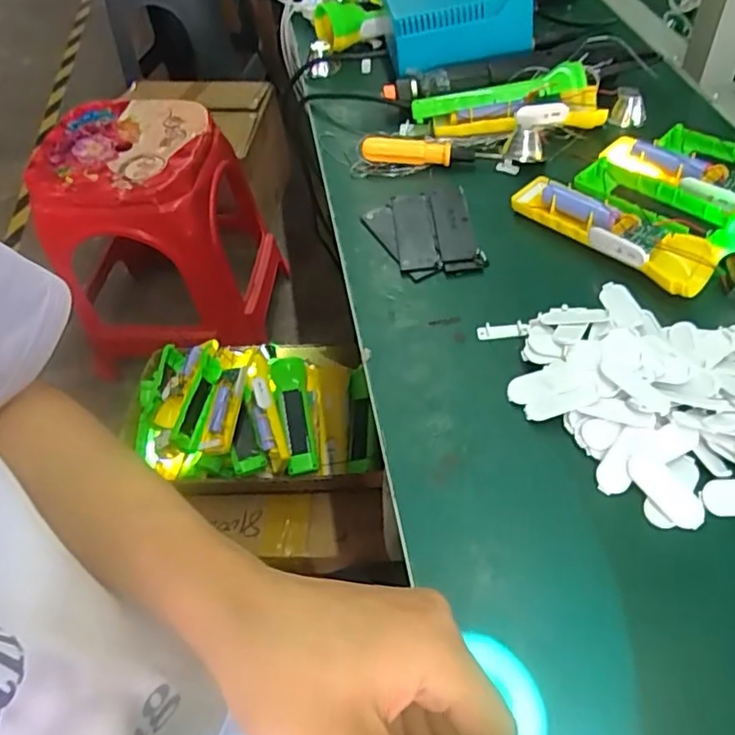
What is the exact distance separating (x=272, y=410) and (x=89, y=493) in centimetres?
56.7

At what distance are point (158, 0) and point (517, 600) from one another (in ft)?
6.671

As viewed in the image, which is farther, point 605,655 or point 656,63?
point 656,63

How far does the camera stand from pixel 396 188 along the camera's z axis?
550 mm

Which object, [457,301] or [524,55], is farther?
[524,55]

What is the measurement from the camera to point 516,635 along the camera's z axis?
1.087ft

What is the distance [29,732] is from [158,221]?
1.001 m

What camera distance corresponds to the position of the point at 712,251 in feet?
1.408

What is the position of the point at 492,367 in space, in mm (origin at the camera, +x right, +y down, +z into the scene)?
(86, 0, 415)

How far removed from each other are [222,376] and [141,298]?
2.961 feet

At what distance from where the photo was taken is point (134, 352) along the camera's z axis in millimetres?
1377

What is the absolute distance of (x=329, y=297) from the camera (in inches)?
65.21

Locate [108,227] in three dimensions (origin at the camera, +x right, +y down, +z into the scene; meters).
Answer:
(-0.469, -0.257, 1.141)

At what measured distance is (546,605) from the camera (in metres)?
0.337

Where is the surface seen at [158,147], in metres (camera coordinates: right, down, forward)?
(-0.399, -0.424, 1.186)

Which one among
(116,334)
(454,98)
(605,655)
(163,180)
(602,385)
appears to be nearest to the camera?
(605,655)

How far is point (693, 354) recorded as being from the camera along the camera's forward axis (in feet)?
1.241

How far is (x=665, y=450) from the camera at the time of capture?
354 millimetres

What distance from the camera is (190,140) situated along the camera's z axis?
1174 mm

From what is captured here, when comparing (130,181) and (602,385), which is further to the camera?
(130,181)

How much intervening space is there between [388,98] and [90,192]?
2.321 feet

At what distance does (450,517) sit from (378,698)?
0.490ft

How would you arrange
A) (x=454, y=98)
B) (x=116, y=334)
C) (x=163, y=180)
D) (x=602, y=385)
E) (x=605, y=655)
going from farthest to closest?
(x=116, y=334) > (x=163, y=180) > (x=454, y=98) > (x=602, y=385) > (x=605, y=655)
